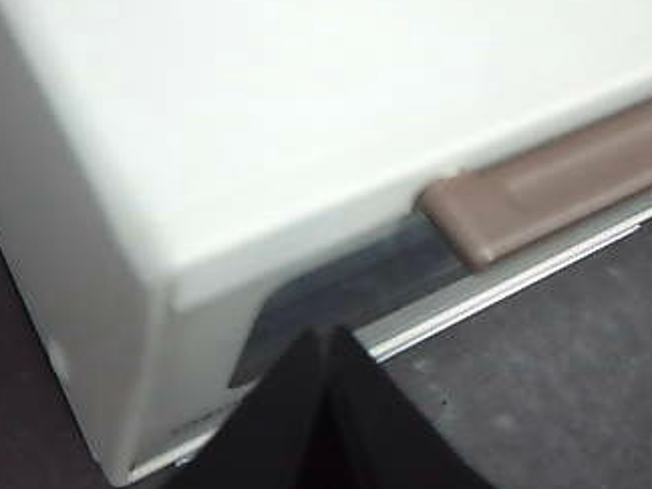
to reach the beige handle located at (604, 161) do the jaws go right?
Yes.
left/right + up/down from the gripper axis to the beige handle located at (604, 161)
8.0 centimeters to the right; 3.1 centimeters down.
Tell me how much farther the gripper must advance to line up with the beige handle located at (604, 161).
About 14.4 centimeters.
